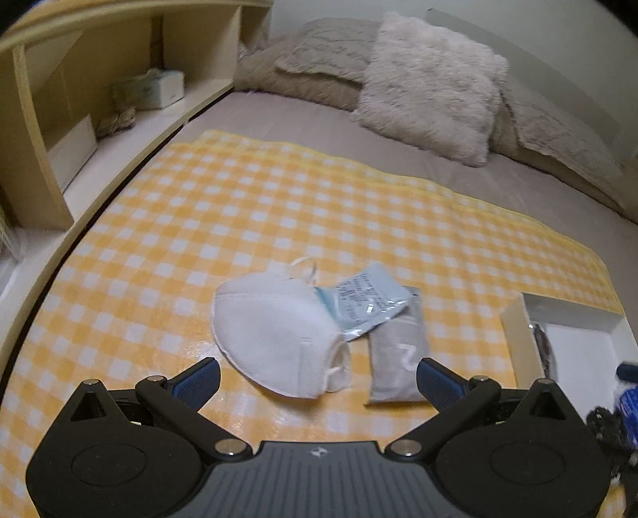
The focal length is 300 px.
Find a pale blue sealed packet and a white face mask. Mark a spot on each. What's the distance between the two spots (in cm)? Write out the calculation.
Pale blue sealed packet: pixel (369, 301), depth ~ 30.1 cm
White face mask: pixel (277, 337), depth ~ 23.4 cm
Difference in the image plane ~ 8.8 cm
Depth difference = 30.1 - 23.4 = 6.7 cm
Distance = sqrt(difference in the image plane**2 + depth difference**2) = sqrt(8.8**2 + 6.7**2) = 11.1 cm
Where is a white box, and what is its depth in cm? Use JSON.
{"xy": [514, 339], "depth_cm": 30.3}
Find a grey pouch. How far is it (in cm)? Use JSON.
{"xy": [399, 359], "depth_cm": 26.0}
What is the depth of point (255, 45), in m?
0.802
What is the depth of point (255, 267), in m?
0.318
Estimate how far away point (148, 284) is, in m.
0.270
